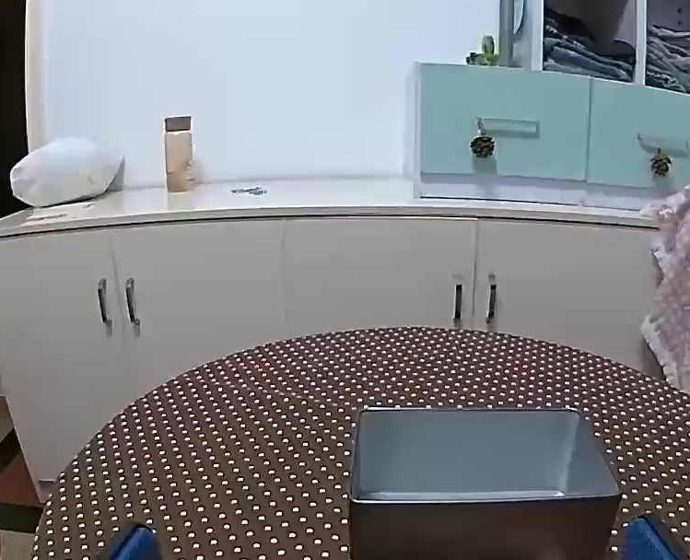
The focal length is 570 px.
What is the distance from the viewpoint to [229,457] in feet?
1.33

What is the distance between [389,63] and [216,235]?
27.21 inches

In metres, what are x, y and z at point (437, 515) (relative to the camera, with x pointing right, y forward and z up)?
(0.044, 0.254, -0.112)

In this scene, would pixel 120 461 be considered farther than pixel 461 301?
No

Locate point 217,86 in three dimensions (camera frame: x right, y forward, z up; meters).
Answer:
(-0.352, 1.483, 0.540)

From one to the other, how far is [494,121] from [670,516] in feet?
3.13

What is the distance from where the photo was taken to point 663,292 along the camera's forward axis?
107.3 centimetres

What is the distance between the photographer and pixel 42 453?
129.9 centimetres

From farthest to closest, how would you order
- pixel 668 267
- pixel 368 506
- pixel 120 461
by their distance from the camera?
pixel 668 267 → pixel 120 461 → pixel 368 506

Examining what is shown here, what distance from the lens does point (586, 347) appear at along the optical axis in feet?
3.77

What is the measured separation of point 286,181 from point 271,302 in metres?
0.44

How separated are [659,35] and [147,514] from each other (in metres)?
1.37

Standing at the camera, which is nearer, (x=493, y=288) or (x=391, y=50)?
(x=493, y=288)

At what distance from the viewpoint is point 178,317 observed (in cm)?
116.9

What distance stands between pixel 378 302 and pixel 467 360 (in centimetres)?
59.1

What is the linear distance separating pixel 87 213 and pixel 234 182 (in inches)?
16.95

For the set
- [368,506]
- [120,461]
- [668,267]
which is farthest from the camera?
[668,267]

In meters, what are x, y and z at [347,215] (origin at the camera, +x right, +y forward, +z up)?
(0.005, 1.101, 0.126)

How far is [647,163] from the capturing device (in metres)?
1.12

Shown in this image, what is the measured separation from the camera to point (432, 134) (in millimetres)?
1139

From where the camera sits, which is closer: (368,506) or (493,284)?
(368,506)

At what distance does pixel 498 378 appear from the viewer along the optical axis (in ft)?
1.71

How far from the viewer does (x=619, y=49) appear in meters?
1.09
